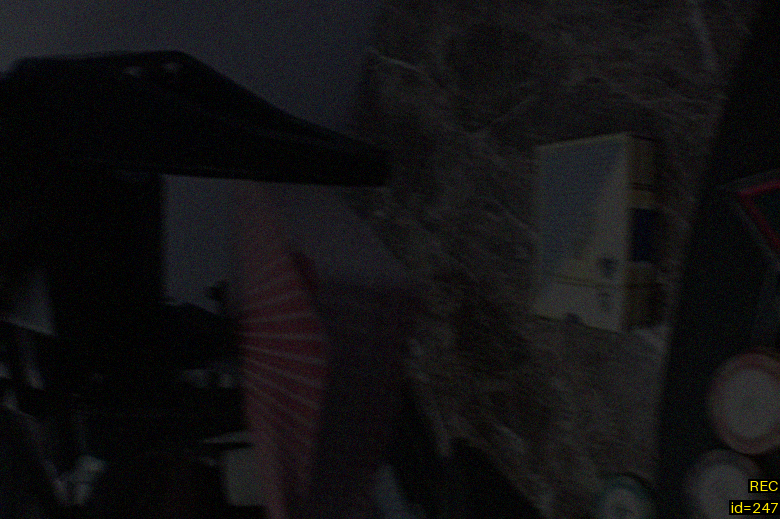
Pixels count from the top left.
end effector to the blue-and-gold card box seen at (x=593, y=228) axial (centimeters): 13.8
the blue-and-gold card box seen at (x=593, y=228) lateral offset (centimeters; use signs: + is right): 12.9
